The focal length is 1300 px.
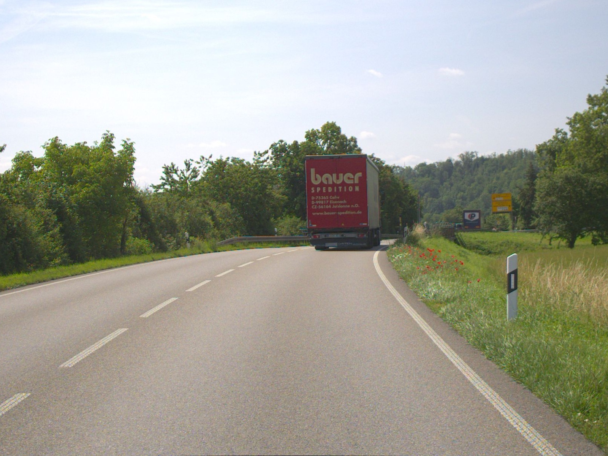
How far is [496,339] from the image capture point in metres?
14.0

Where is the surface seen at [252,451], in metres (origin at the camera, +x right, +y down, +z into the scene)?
(-0.33, 1.39, 8.14)

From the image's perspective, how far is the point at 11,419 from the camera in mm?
9361

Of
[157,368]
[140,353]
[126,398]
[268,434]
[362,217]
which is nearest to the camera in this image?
[268,434]

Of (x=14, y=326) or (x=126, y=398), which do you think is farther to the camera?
(x=14, y=326)

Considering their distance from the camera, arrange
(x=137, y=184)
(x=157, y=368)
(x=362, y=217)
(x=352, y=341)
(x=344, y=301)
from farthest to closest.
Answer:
1. (x=137, y=184)
2. (x=362, y=217)
3. (x=344, y=301)
4. (x=352, y=341)
5. (x=157, y=368)

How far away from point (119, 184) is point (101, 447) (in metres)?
45.7

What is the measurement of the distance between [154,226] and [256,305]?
42.6 metres

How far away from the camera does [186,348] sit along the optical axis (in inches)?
557

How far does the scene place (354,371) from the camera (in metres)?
12.2

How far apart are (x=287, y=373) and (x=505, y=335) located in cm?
285

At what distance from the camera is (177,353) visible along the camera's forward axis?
13.7 meters

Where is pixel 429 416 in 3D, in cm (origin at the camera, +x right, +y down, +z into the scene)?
(92, 137, 957)

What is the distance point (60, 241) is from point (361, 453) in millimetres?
36011

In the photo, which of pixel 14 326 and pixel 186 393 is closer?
pixel 186 393

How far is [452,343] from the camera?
14924mm

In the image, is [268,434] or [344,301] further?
[344,301]

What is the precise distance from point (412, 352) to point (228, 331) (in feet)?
9.79

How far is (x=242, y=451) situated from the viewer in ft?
26.8

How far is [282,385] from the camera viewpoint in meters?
11.2

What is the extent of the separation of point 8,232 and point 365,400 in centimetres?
2957

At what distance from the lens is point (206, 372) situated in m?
12.1

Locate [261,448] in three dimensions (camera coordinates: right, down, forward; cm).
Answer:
(-27, 139, 827)
